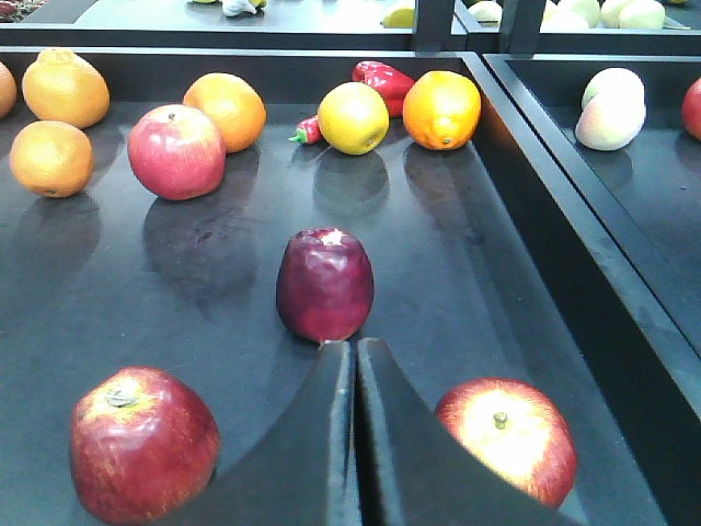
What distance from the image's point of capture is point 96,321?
43.4 cm

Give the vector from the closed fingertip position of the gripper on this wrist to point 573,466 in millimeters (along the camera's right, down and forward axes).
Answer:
(113, 82, 156)

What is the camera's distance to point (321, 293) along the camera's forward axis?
0.378m

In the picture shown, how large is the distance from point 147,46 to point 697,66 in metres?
0.808

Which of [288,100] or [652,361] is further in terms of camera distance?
[288,100]

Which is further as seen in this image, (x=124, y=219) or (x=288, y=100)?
(x=288, y=100)

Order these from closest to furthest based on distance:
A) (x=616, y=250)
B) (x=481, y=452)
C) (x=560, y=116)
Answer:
(x=481, y=452)
(x=616, y=250)
(x=560, y=116)

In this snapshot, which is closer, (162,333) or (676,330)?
(676,330)

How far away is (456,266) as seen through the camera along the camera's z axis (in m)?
0.505

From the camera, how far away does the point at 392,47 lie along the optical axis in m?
0.854

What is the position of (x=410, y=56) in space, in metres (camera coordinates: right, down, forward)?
(0.087, -0.270, 0.773)

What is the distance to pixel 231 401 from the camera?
1.237 feet

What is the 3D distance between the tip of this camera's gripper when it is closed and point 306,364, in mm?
293

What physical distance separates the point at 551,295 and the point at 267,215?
0.287m

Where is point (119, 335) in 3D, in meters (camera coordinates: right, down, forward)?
(-0.178, 0.070, 0.423)

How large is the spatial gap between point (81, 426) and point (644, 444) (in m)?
0.330

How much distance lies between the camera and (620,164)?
26.51 inches

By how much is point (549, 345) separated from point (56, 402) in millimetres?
363

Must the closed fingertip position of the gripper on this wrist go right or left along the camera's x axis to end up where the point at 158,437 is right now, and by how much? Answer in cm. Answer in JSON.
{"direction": "left", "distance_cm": 9.6}

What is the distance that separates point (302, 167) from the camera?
65.1 cm

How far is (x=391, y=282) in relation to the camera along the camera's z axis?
0.485 m

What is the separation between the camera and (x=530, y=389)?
29.7 cm

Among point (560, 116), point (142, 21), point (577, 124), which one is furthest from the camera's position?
point (142, 21)

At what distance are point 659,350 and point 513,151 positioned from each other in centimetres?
28.8

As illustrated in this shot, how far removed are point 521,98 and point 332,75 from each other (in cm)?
27.5

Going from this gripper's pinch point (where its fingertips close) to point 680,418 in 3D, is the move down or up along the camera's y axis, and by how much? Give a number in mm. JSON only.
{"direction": "down", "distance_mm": 68}

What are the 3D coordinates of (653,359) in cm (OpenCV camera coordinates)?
(18.7, 7.0, 33.5)
